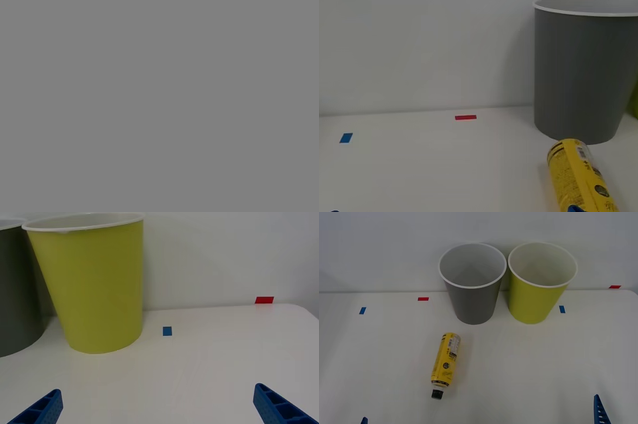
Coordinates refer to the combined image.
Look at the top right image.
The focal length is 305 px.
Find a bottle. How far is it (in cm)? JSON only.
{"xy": [586, 182], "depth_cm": 36.3}
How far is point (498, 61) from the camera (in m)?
0.642
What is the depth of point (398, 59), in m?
0.632
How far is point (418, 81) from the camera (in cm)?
65.9
